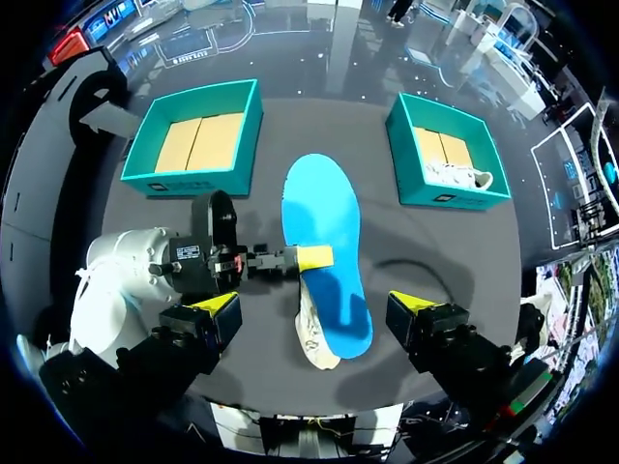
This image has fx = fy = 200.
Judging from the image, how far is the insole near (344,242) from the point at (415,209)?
~40.3 cm
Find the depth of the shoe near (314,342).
~37.4 cm
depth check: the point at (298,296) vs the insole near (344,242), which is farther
The point at (298,296)
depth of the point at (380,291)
~47.3 cm
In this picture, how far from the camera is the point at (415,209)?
~52.7 cm
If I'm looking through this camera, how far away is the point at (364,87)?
~54.5 cm
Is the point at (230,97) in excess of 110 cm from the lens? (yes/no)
No
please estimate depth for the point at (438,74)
~42.8 cm
